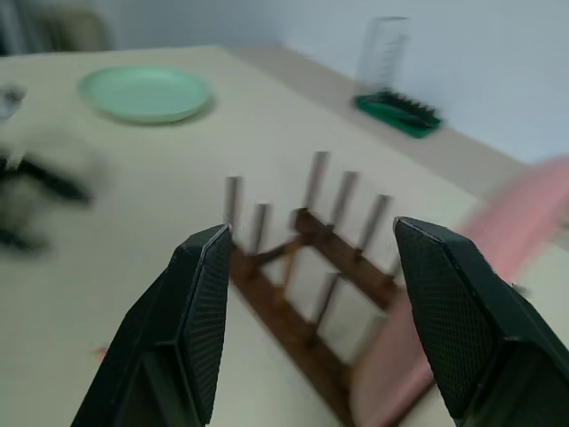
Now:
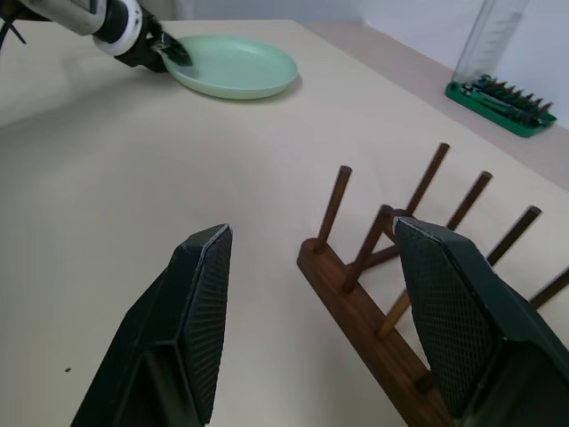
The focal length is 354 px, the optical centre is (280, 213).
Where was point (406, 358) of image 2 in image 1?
[295, 327]
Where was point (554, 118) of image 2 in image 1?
[438, 121]
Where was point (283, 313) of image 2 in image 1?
hidden
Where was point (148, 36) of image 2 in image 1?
moved
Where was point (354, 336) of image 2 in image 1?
[255, 316]
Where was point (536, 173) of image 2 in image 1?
[423, 168]
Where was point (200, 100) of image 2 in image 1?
[120, 126]
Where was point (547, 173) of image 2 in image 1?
[432, 168]
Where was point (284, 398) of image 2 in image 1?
hidden
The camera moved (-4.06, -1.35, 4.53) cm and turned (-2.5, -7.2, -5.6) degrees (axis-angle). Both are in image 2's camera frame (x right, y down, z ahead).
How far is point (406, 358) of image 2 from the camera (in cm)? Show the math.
Same point in image 1: (295, 327)
Lens distortion: small
Corrected for the turn = (295, 327) rotated by (2.5, 7.2, 5.6) degrees = (329, 314)
Shift in x = 329 - 406 = -77 px
Pixels from centre = 329 - 280 = 49 px
Depth = (focal length * move right - pixels from centre * move ahead) / shift = (354 * (-4.06) - 49 * 4.53) / (-77) = (-1437.24 - 221.97) / (-77) = -1659.21 / (-77) = 21.5 cm
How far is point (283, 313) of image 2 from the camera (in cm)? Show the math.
Same point in image 1: hidden, so can't triangulate
Depth by eye: about 24.4 cm
